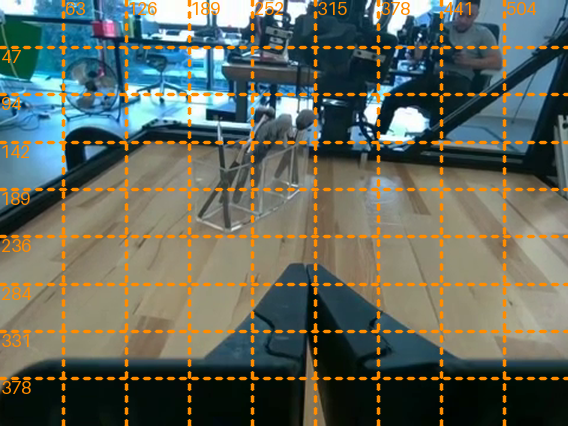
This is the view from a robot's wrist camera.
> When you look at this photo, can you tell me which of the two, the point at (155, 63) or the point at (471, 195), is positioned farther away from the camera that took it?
The point at (155, 63).
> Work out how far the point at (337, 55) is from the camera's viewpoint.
50.0 centimetres.
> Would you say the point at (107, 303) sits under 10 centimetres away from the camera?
No.
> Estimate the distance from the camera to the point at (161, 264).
38.6 centimetres.
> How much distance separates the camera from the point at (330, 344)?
7.7 centimetres.
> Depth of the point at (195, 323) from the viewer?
31.6 centimetres.
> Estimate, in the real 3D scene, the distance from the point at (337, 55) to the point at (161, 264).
34.2 centimetres.
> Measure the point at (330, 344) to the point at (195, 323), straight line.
26.1 centimetres.
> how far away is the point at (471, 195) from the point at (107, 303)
53.1 centimetres.
